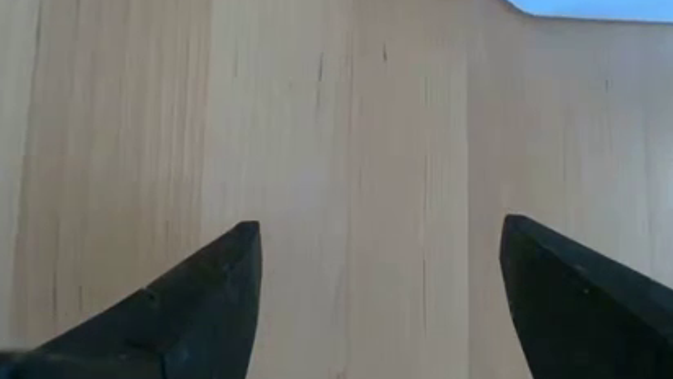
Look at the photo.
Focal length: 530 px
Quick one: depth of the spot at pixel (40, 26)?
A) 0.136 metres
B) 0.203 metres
A)
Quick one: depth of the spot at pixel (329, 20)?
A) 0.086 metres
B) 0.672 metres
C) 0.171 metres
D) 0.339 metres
C)
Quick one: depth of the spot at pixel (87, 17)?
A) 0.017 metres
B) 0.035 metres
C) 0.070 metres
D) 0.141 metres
D)
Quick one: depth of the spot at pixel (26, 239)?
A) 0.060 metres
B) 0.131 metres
B)
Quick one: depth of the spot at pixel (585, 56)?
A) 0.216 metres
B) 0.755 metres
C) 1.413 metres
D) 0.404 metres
A)
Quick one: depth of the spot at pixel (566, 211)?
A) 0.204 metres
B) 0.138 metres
A)
